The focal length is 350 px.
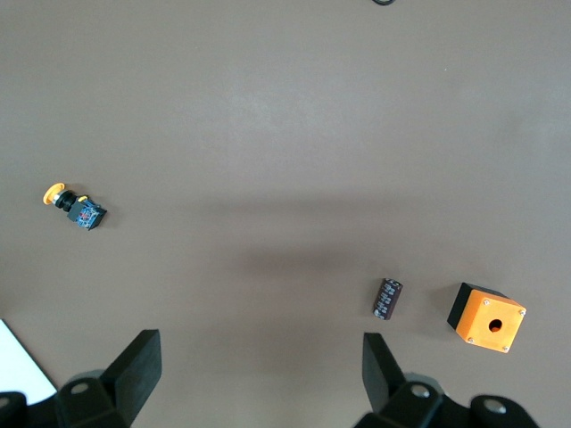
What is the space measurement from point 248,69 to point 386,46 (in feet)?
0.679

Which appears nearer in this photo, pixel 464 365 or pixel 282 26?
pixel 282 26

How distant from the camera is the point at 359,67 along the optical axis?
0.511 meters

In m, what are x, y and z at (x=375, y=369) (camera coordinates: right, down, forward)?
(0.032, 0.057, 0.127)

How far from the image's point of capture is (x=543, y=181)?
1.781ft

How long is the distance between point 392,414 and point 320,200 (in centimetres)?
46.0

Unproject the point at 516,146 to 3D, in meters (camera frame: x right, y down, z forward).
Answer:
(0.356, -0.107, 0.533)

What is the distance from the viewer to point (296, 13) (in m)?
0.497

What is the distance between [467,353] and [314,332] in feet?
0.894

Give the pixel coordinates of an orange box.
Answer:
(486, 319)

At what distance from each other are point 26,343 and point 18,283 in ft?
0.356

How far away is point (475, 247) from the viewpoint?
0.563m

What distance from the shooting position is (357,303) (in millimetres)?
579

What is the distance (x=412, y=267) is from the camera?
1.865 feet

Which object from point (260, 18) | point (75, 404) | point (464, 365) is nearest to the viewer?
point (75, 404)

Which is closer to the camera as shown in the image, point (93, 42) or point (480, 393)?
point (93, 42)

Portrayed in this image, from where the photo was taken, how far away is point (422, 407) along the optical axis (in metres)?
0.098

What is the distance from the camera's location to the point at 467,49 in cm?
50.7
